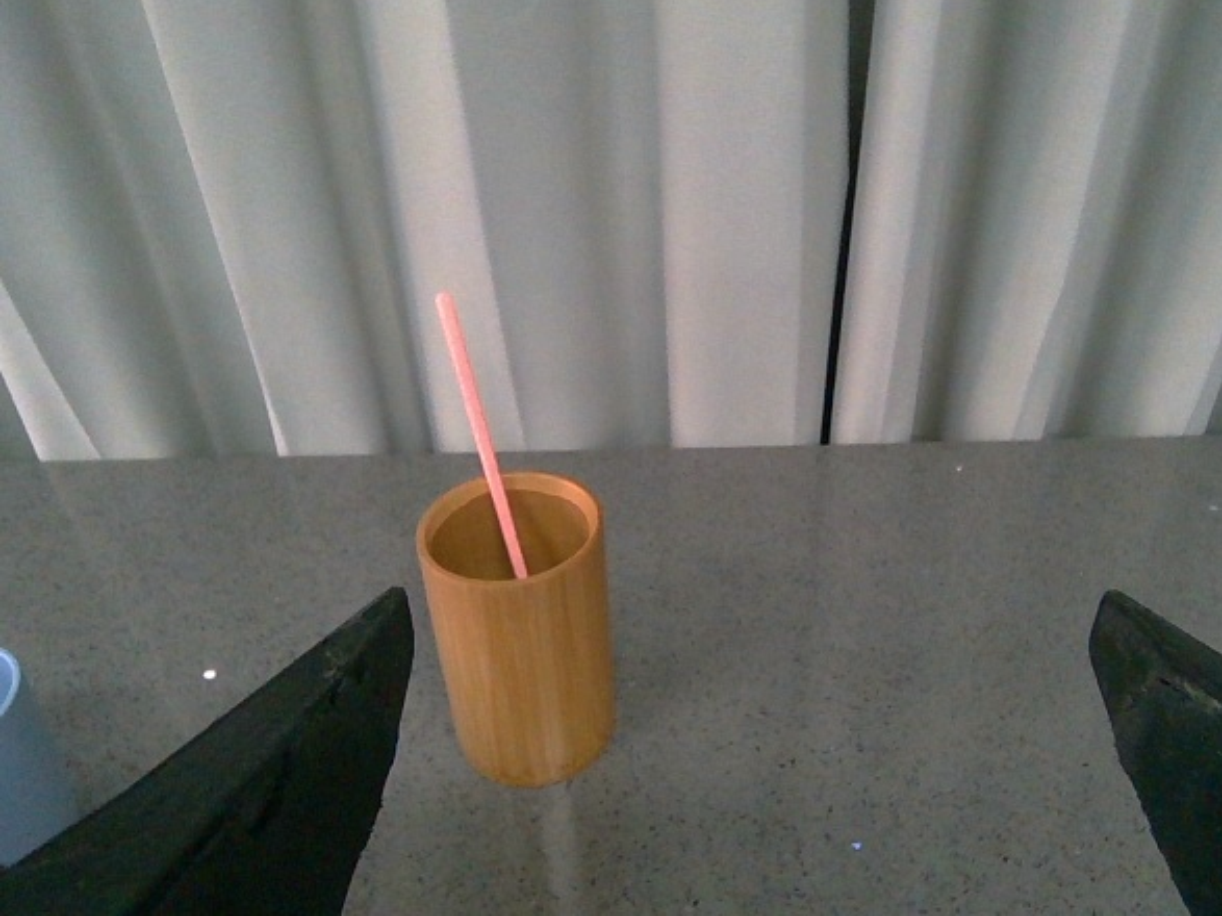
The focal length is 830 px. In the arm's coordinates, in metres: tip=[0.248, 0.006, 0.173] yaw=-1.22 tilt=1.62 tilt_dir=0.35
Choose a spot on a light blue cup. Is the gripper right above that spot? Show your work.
Light blue cup: at (38, 810)
Spot straight below the gripper: below the image
Error right in the image: about -0.276 m
Error up in the image: about 0.151 m
Image right, in the arm's axes = (cos(yaw), sin(yaw)) = (cos(-1.22), sin(-1.22)) = (0.344, -0.939)
Image up, in the arm's axes = (-sin(yaw), cos(yaw)) = (0.939, 0.344)
Move = error right * image right + error up * image up = -0.276 * (0.344, -0.939) + 0.151 * (0.939, 0.344) = (0.047, 0.311) m
Goal = tip + move = (0.248, 0.006) + (0.047, 0.311) = (0.295, 0.317) m
Distance to move = sqrt(0.047^2 + 0.311^2) = 0.315 m
Lined up (within 0.02 m)? 0.315 >= 0.02, so no
